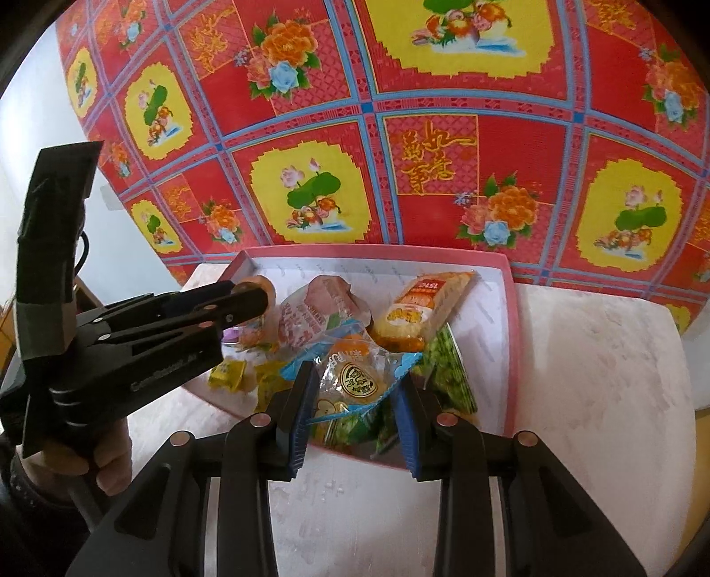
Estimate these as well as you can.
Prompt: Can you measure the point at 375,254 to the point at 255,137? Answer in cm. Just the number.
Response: 15.4

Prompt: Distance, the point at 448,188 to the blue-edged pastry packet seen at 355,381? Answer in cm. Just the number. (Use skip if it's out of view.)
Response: 15.8

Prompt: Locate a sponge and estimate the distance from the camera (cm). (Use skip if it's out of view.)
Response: skip

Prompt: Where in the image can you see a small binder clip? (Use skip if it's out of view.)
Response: skip

